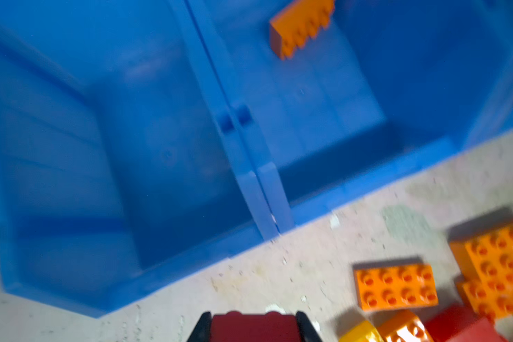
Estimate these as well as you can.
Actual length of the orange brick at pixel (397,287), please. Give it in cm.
6.4 cm
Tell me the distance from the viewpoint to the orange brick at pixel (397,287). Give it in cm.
19.9 cm
